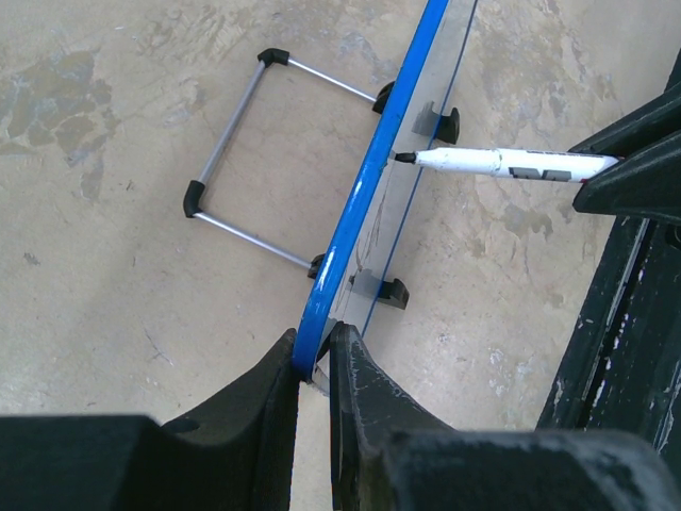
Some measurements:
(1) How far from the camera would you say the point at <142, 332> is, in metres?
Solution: roughly 0.300 metres
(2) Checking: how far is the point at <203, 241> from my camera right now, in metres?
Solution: roughly 0.323 metres
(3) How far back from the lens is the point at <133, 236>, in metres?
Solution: roughly 0.314 metres
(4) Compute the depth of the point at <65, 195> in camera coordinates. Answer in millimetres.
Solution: roughly 311 millimetres
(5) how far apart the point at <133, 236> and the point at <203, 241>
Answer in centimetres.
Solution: roughly 4.6 centimetres
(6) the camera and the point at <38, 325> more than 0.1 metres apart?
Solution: yes
